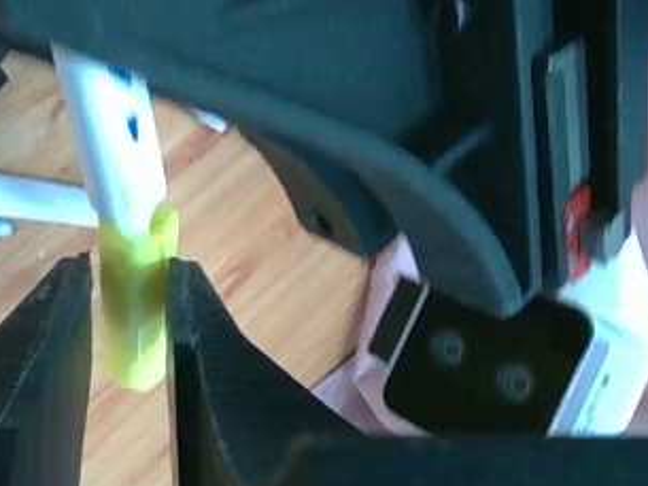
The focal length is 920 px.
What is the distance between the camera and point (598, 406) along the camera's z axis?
8.43 inches

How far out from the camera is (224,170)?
35.3 cm

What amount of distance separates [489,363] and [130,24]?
12.9 cm

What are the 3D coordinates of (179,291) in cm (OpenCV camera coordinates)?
(-2.0, 0.7, 12.4)

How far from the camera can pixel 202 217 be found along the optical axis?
14.13 inches

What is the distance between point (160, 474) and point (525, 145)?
350 millimetres

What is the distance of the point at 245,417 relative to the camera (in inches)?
3.29

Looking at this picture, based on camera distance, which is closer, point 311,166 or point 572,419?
point 311,166

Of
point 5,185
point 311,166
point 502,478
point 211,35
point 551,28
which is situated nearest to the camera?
point 502,478

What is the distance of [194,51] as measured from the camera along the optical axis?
0.415 ft

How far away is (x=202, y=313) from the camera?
11.4cm

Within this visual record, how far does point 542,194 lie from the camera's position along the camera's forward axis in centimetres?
17.1

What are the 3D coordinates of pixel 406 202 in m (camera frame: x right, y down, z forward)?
(0.014, -0.007, 0.165)

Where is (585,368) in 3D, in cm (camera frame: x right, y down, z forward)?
(5.3, 2.6, 20.7)

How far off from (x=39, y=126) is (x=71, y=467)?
0.540 feet

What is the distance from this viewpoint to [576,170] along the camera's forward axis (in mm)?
175

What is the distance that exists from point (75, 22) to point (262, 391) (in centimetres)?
5.5

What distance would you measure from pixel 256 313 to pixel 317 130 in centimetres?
30.6

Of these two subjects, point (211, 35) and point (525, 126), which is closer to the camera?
point (211, 35)

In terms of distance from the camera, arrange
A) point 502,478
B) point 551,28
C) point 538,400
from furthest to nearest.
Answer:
point 538,400 > point 551,28 > point 502,478

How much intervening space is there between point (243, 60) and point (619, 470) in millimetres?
105

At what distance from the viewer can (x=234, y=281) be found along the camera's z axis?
40.8 centimetres

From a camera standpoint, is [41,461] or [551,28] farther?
[551,28]
